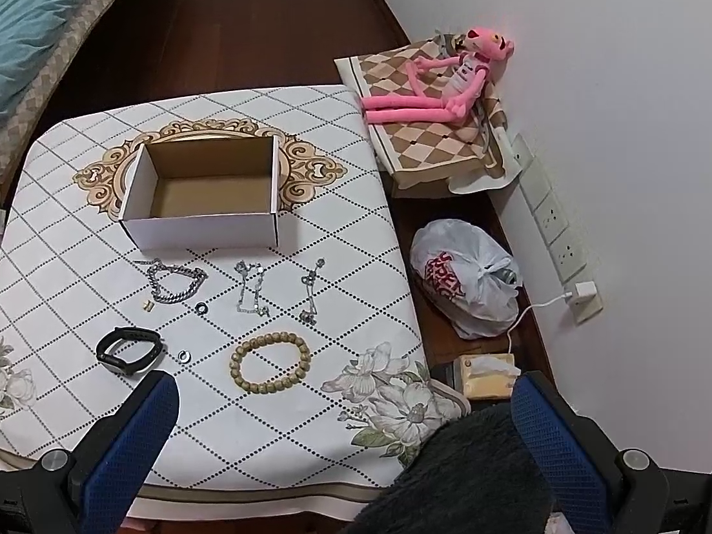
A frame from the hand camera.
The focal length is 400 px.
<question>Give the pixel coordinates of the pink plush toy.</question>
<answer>470,81</answer>
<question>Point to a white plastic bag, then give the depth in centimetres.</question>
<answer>468,280, 78.6 cm</answer>
